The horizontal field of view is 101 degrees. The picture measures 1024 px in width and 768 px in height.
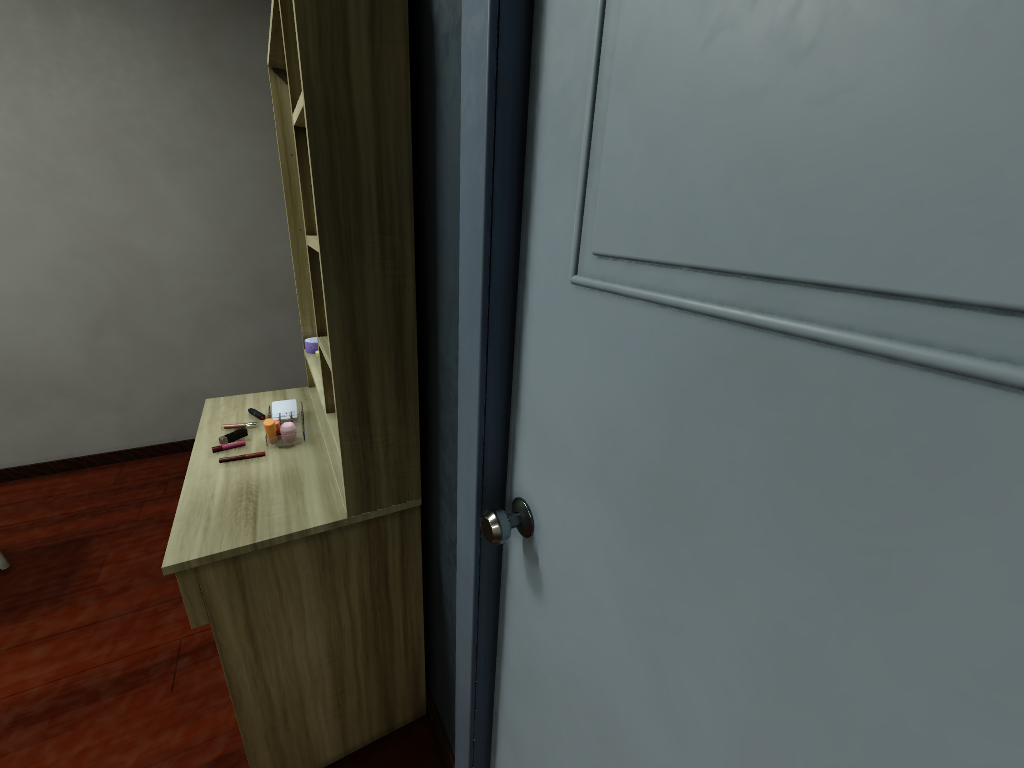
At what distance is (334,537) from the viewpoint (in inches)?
34.48

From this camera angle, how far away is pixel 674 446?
375 millimetres

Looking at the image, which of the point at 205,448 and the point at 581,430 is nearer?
the point at 581,430

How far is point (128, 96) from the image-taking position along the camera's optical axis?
1.871m

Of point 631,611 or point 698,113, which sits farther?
point 631,611

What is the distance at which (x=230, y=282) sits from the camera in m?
2.283

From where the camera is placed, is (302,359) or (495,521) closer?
(495,521)

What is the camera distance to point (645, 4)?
336mm

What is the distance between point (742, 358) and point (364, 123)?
651 mm

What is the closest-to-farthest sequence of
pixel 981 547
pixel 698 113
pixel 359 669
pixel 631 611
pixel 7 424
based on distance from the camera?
pixel 981 547 < pixel 698 113 < pixel 631 611 < pixel 359 669 < pixel 7 424

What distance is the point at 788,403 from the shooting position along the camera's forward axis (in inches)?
11.23

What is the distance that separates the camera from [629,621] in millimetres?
461

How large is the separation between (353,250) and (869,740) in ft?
2.619

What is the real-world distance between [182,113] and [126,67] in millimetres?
226

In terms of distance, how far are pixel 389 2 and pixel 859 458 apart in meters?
0.806

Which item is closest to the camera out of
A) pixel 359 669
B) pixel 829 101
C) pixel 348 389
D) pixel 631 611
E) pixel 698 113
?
pixel 829 101

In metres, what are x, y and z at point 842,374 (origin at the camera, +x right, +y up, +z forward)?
(0.201, 0.006, 0.256)

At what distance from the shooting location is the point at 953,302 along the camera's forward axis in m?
0.208

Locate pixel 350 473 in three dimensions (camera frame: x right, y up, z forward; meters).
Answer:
(-0.321, -0.178, 0.836)

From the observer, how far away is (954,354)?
210 millimetres

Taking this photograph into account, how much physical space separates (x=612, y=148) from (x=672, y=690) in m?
0.526

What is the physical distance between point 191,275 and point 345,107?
6.932ft

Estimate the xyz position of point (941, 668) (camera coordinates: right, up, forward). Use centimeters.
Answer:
(23.8, -15.8, 23.3)
